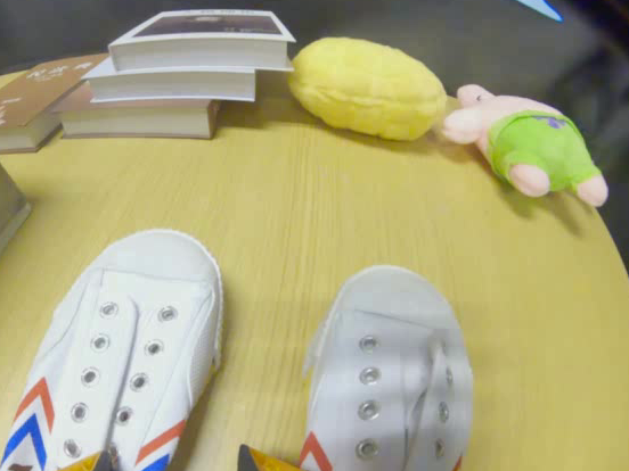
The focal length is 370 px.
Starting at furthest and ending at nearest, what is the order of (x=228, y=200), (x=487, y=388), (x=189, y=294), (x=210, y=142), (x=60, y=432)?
(x=210, y=142)
(x=228, y=200)
(x=487, y=388)
(x=189, y=294)
(x=60, y=432)

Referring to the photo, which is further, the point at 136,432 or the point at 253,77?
the point at 253,77

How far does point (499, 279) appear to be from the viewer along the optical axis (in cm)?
28.9

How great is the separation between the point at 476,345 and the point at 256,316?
0.515ft

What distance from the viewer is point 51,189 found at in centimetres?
27.7

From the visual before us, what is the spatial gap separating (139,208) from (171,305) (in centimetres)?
14.5

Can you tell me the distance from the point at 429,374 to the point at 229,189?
222 mm

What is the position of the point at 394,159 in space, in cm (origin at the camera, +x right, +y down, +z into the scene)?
(8.6, -8.9, 37.2)

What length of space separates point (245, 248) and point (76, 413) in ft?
0.557

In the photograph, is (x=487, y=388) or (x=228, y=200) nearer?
(x=487, y=388)

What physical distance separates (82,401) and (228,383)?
8.5 cm

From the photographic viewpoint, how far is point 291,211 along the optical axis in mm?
295

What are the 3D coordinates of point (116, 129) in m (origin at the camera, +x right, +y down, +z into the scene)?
(-0.183, -0.133, 0.328)

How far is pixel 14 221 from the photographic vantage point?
237 millimetres

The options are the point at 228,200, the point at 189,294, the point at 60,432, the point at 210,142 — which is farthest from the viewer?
the point at 210,142

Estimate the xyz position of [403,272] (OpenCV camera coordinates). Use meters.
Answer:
(0.050, 0.020, 0.202)

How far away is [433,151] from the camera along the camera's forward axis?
0.400 m

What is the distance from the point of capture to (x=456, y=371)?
6.25 inches

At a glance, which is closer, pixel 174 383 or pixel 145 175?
pixel 174 383

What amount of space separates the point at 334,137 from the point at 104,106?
23.1cm

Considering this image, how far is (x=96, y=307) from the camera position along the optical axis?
0.153 metres

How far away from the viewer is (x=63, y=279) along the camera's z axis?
21.5cm

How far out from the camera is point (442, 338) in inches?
6.71
